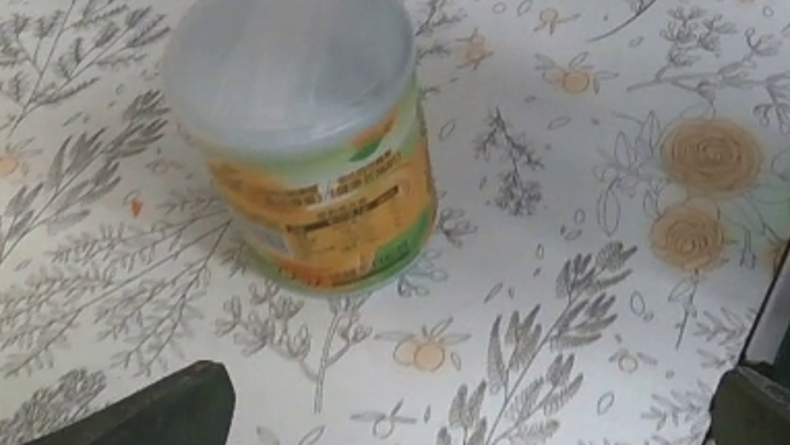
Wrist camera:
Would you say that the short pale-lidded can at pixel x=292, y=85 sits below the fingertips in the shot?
no
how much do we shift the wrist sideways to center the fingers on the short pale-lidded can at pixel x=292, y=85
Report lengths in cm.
5.0 cm to the left
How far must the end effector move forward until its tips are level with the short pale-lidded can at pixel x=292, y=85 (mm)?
110 mm
